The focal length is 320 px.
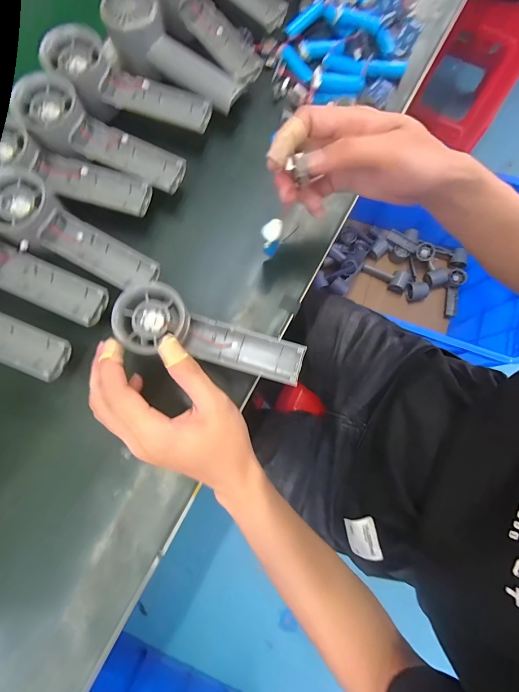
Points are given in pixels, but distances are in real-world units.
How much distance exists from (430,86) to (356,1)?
3.832 ft

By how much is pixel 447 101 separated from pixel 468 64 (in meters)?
0.126

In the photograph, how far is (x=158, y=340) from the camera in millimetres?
262

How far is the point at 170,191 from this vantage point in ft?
1.017

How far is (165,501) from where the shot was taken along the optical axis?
0.288 meters

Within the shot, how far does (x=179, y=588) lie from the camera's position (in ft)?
3.269

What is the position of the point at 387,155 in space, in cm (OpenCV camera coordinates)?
(8.7, -13.0, 21.6)

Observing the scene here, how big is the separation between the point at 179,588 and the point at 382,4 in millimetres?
1366

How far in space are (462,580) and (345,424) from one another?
8.03 inches

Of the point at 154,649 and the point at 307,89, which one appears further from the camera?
the point at 154,649

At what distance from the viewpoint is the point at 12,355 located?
27.1 centimetres

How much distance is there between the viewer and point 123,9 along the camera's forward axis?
1.024ft

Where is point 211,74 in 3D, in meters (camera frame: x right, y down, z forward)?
(-0.049, -0.281, 0.329)

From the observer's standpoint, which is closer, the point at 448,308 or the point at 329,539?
the point at 329,539

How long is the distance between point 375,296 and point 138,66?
3.088ft

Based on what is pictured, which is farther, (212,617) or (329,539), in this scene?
(212,617)

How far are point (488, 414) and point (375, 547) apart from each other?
0.706 feet

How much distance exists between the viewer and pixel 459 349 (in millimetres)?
747

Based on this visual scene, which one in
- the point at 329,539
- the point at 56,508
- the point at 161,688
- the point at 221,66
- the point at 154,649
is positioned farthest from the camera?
the point at 154,649

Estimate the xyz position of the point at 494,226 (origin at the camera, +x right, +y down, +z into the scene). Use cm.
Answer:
(20.8, -10.6, 28.1)

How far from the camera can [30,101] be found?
29.8cm

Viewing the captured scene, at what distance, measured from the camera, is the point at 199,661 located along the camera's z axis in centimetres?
88.9

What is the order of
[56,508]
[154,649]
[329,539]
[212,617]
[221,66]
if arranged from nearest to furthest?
[56,508]
[221,66]
[329,539]
[154,649]
[212,617]
